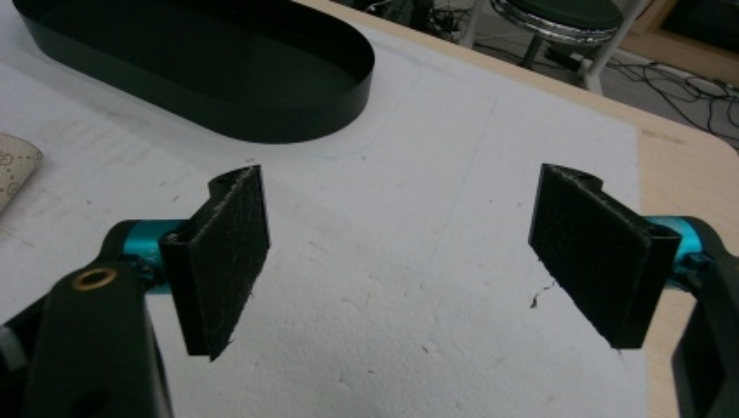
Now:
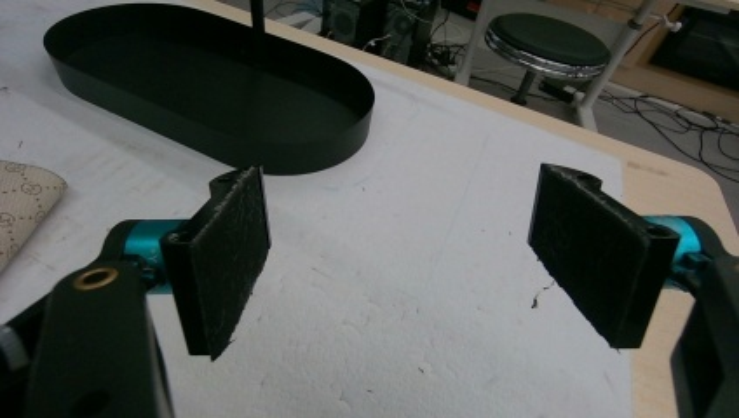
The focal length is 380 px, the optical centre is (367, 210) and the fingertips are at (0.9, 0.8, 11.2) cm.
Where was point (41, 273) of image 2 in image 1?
[17, 249]
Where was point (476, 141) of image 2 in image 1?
[483, 107]
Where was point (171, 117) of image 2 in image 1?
[155, 81]
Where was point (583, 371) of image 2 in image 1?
[595, 349]
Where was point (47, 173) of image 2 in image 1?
[20, 142]
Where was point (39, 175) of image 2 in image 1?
[10, 143]
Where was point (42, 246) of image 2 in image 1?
[17, 220]
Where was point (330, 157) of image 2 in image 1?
[327, 124]
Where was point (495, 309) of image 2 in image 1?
[504, 284]
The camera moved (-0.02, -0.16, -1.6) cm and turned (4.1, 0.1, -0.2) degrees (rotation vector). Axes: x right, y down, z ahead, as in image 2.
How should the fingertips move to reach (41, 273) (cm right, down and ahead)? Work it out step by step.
Match in image 1: (17, 249)
Lens distortion: small
Corrected for the turn = (17, 249) rotated by (-4.1, -0.1, 0.2) degrees = (12, 276)
Parallax in x = 12 - 41 = -29 px
Pixels from centre = 12 - 367 = -355 px
Depth = (focal length · move right - pixels from centre · move ahead) / parallax = (380 · (-0.02) - (-355) · (-1.6)) / (-29) = (-7.6 - 568) / (-29) = -575.6 / (-29) = 19.8 cm
Right of the camera ≈ -17.2 cm
Down from the camera ≈ 3.4 cm
From the fingertips = (right, down, depth) - fingertips = (-17.2, 3.4, 19.8) - (0.9, 0.8, 11.2) = (-18.1, 2.6, 8.6) cm
Would the fingertips close on that exact spot? no
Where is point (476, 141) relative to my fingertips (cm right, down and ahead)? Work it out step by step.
Match in image 1: (483, 107)
Lens distortion: small
Corrected for the turn = (483, 107) rotated by (-4.1, -0.1, 0.2) degrees = (481, 136)
Parallax in x = 481 - 476 = 5 px, too small to triangulate
Estimated depth ≈ 35.5 cm
Right of the camera = (x - centre x) · depth / focal length = (476 - 367) · 35.5 / 380 = 10.2 cm
Down from the camera = (y - centre y) · depth / focal length = (141 - 210) · 35.5 / 380 = -6.4 cm
From the fingertips = (right, down, depth) - fingertips = (10.2, -6.4, 35.5) - (0.9, 0.8, 11.2) = (9.3, -7.2, 24.3) cm
Would the fingertips close on that exact spot? no
